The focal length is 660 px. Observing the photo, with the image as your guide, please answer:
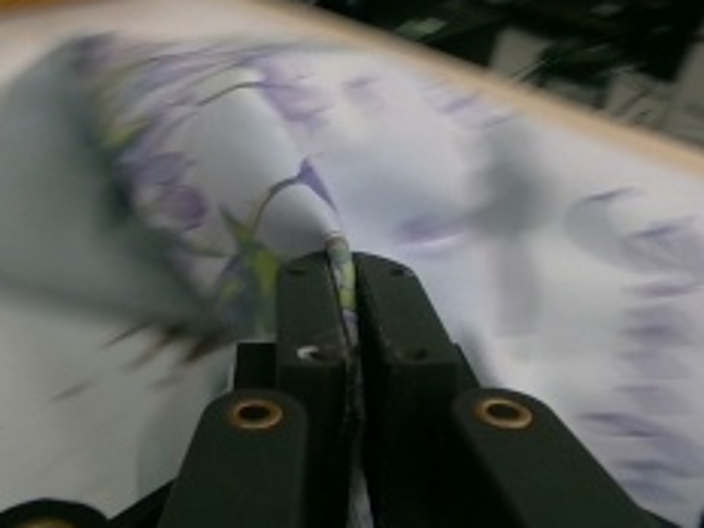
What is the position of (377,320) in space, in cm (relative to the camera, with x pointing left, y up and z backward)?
(-0.3, -0.7, -8.7)

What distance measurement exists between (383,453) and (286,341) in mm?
18

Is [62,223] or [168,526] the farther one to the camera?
[62,223]

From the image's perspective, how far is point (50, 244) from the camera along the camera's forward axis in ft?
0.652

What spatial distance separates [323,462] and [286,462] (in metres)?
0.020

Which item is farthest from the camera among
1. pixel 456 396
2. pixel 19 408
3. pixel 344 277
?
pixel 19 408

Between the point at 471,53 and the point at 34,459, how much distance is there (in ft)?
5.527

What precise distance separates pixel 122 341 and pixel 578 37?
2.751 m

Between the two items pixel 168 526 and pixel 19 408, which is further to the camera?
pixel 19 408

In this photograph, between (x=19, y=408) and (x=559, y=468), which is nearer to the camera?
(x=559, y=468)

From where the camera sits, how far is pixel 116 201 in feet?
0.649

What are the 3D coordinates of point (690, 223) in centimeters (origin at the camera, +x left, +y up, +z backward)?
(-14.2, 1.7, -29.5)

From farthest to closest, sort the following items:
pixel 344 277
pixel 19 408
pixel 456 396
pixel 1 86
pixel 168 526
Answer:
pixel 1 86, pixel 19 408, pixel 344 277, pixel 456 396, pixel 168 526

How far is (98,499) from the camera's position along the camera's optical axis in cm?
15.0

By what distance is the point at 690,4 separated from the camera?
2503mm

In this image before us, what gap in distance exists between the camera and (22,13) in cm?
39.6

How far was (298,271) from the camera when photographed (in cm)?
10.3

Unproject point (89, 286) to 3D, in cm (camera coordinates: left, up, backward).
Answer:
(8.3, -0.7, -20.2)

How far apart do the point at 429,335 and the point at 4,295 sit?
0.165 m

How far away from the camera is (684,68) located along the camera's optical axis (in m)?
1.595

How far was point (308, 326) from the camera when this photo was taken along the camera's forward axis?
3.40 inches

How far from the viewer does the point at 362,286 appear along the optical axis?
0.098m

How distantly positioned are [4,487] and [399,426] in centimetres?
11.7
